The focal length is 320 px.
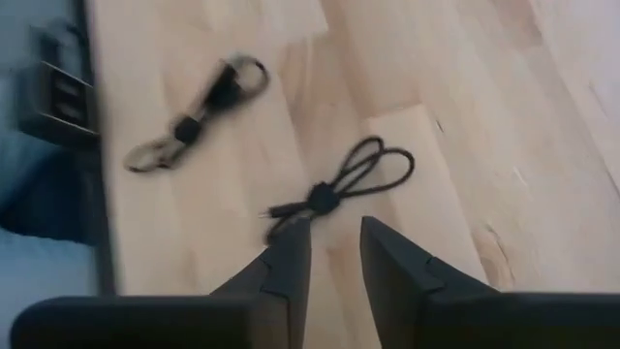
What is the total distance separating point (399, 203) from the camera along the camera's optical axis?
8.27 inches

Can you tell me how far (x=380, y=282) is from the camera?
87 millimetres

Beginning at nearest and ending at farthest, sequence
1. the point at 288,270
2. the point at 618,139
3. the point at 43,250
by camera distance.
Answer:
1. the point at 288,270
2. the point at 618,139
3. the point at 43,250

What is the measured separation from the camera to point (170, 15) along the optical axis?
26.8 cm

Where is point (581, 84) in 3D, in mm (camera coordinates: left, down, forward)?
(-184, -62, 209)

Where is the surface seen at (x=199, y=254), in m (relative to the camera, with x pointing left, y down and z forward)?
(0.077, 0.055, 0.222)

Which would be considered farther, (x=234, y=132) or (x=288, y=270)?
(x=234, y=132)

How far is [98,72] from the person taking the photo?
0.875ft

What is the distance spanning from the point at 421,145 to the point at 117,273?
236mm

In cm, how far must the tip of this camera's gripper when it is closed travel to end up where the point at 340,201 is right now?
10.3

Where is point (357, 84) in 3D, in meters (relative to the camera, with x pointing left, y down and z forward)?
(-0.037, -0.068, 0.231)

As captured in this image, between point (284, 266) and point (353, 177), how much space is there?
15.3 centimetres

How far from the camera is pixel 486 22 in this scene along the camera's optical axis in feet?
0.744

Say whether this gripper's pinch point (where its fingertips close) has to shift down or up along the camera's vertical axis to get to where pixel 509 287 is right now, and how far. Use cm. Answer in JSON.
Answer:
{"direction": "down", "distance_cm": 4.9}

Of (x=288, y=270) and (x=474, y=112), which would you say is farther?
(x=474, y=112)

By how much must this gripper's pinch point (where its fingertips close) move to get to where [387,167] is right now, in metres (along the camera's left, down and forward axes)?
(-0.045, -0.025, 0.107)

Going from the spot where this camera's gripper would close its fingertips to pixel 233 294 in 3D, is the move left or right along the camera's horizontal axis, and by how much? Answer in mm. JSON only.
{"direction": "left", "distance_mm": 24}

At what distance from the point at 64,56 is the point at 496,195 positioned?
338 mm

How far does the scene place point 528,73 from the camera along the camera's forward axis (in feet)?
0.706

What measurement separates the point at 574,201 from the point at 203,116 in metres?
0.256

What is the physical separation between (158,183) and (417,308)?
0.221 meters

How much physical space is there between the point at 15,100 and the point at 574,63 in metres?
0.375

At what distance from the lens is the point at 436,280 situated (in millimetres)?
65

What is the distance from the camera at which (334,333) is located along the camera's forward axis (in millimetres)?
199

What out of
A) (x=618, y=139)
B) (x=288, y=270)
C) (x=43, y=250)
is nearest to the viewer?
(x=288, y=270)

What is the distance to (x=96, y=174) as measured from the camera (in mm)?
246

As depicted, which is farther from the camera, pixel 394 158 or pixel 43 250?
pixel 43 250
